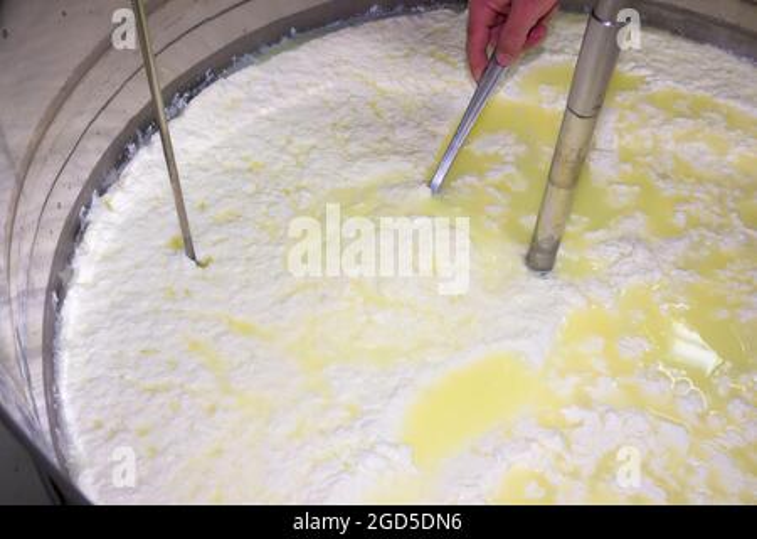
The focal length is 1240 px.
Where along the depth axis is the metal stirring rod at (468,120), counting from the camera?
1419 mm
